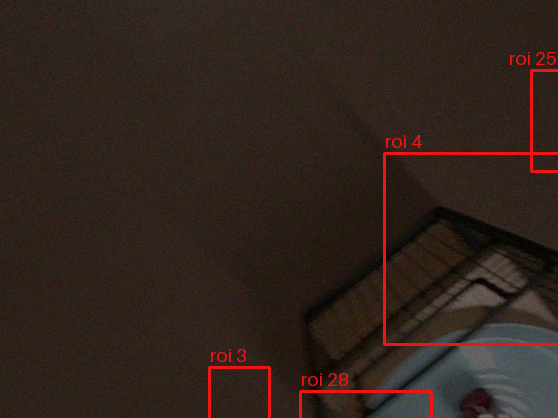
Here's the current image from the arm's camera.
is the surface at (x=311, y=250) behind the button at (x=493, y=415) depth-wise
yes
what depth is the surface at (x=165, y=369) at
22 inches
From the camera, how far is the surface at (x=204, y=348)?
22 inches
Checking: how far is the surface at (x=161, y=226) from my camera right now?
22 inches
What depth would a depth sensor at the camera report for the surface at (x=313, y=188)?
21 inches
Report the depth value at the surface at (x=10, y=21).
21 inches
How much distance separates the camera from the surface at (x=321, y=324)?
21 inches
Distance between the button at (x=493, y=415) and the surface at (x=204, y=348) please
10 inches
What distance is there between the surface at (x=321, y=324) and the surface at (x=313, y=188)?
5 inches
